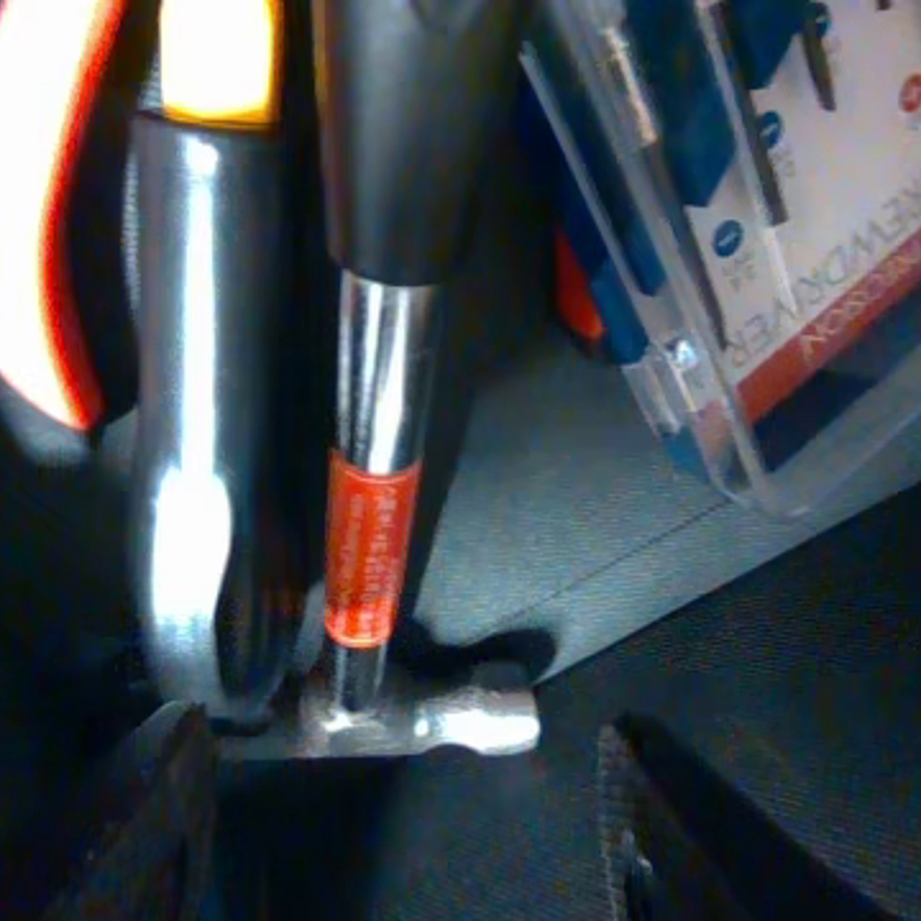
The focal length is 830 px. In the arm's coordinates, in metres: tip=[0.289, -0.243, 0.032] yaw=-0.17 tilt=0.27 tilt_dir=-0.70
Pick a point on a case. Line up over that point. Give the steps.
Case: pixel (858, 167)
Spot straight below the gripper: (377, 644)
Offset right in the picture ≈ 0.060 m
Offset up in the picture ≈ 0.057 m
Picture right, in the arm's axes = (cos(yaw), sin(yaw)) = (cos(-0.17), sin(-0.17)) = (0.986, -0.169)
Picture up, in the arm's axes = (-sin(yaw), cos(yaw)) = (0.169, 0.986)
Move = offset right × picture right + offset up × picture up = 0.060 × (0.986, -0.169) + 0.057 × (0.169, 0.986) = (0.069, 0.046) m
New position = tip + move = (0.289, -0.243) + (0.069, 0.046) = (0.358, -0.197) m
Distance to move = √(0.069² + 0.046²) = 0.083 m
Lined up to begin with (within 0.02 m)? 0.083 ≥ 0.02, so no
